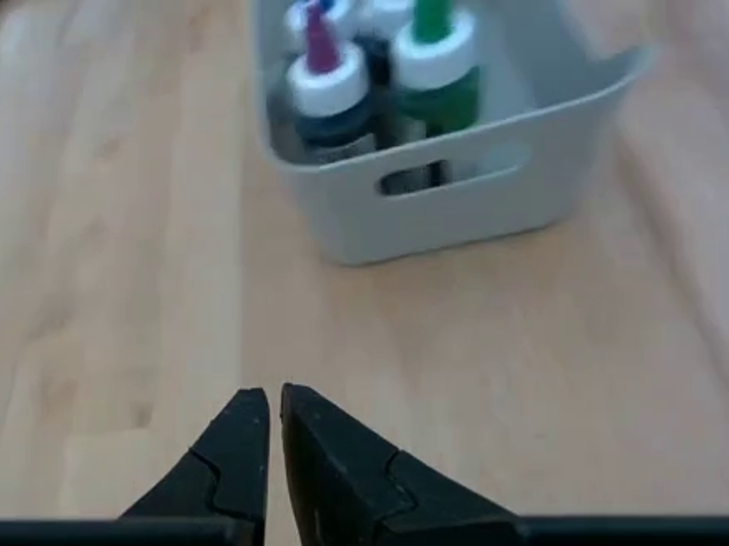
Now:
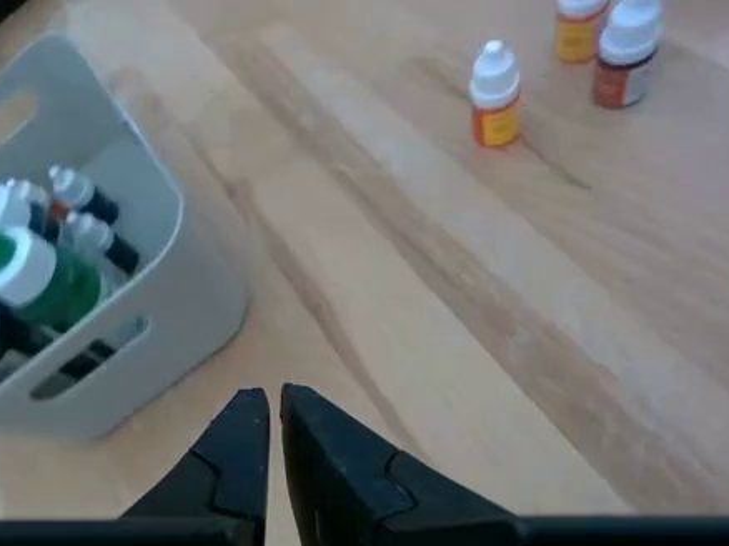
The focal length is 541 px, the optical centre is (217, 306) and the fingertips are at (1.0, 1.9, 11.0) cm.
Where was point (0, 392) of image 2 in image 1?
[347, 165]
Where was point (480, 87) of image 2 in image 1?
out of view
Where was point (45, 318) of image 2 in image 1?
[427, 114]
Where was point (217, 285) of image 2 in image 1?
[589, 160]
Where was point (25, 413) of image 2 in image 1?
[355, 197]
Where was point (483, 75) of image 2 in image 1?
out of view
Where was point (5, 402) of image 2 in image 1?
[350, 176]
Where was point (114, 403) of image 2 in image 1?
[410, 234]
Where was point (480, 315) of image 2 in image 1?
out of view
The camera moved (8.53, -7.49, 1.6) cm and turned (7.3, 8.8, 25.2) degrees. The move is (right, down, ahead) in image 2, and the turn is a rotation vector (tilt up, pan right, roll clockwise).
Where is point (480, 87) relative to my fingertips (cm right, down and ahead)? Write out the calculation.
Same point in image 1: out of view, so can't triangulate
Depth ~ 21.9 cm
Right of the camera = (x - centre x) * depth / focal length = (480 - 217) * 21.9 / 541 = 10.6 cm
Down from the camera = (y - centre y) * depth / focal length = (87 - 306) * 21.9 / 541 = -8.9 cm
Offset = (right, down, depth) - fingertips = (10.6, -8.9, 21.9) - (1.0, 1.9, 11.0) = (9.6, -10.8, 10.9) cm
Between the fingers? no
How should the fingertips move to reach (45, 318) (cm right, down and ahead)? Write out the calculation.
Same point in image 1: (427, 114)
Lens distortion: small
Corrected for the turn = (427, 114) rotated by (-7.3, -8.8, -25.2) degrees = (254, 144)
Parallax in x = 254 - 45 = 209 px
Pixels from centre = 254 - 217 = 37 px
Depth = (focal length * move right - pixels from centre * move ahead) / parallax = (541 * 8.53 - 37 * 1.6) / 209 = (4614.73 - 59.2) / 209 = 4555.53 / 209 = 21.8 cm
Right of the camera = (x - centre x) * depth / focal length = (45 - 217) * 21.8 / 541 = -6.9 cm
Down from the camera = (y - centre y) * depth / focal length = (318 - 306) * 21.8 / 541 = 0.5 cm
Offset = (right, down, depth) - fingertips = (-6.9, 0.5, 21.8) - (1.0, 1.9, 11.0) = (-7.9, -1.4, 10.8) cm
Between the fingers? no
